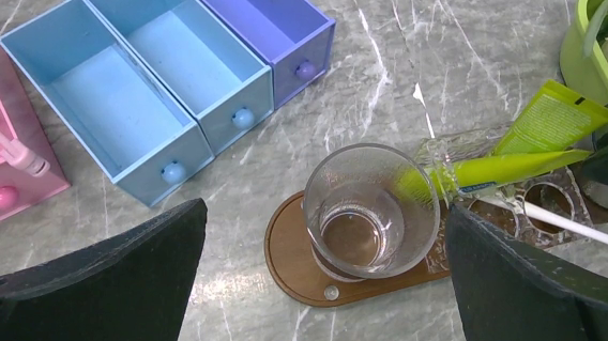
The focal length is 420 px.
> How close are the fingertips to the compartment box at (255, 2), distance-wise? Tell me briefly.
Roughly 37.1 cm.
> Approach-axis distance from fingertips to the toothbrush at (19, 157), please. Tell me briefly.
9.6 cm more.
> Which side of the fingers is the toothbrush at (19, 157) on, and how far over? Tell me briefly.
21.2 cm left.
